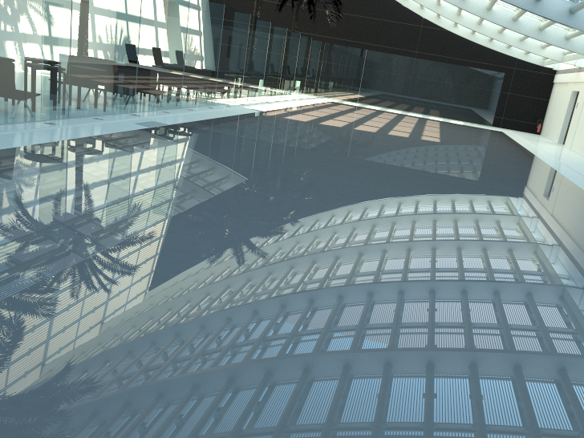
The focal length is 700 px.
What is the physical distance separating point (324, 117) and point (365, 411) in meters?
21.4

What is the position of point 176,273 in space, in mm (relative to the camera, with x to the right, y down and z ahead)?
(-854, 404, 5227)

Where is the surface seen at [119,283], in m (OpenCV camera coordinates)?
(-1.17, 0.44, 4.81)

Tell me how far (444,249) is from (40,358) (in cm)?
487

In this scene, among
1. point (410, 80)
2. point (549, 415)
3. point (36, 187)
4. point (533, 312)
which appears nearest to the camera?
point (549, 415)

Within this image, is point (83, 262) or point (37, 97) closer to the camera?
point (83, 262)

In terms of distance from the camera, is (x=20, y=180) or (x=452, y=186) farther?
(x=452, y=186)

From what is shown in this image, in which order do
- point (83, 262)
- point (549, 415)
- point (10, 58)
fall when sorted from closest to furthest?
point (549, 415) → point (83, 262) → point (10, 58)

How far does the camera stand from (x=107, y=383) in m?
3.34

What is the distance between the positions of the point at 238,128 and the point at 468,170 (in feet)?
16.9

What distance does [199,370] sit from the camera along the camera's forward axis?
11.9 feet

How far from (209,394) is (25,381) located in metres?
0.86

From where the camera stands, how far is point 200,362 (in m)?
3.73

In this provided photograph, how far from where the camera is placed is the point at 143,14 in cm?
1522

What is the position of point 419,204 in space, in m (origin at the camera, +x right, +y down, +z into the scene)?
(1.80, -0.19, 9.99)

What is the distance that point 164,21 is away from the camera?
16.3m

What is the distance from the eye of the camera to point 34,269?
4.82 m

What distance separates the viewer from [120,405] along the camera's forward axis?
3.15m

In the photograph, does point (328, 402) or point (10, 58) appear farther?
point (10, 58)

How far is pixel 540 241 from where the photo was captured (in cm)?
871

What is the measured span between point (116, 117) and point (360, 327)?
34.5 feet

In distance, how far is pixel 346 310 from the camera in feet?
16.3

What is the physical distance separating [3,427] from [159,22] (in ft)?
46.7
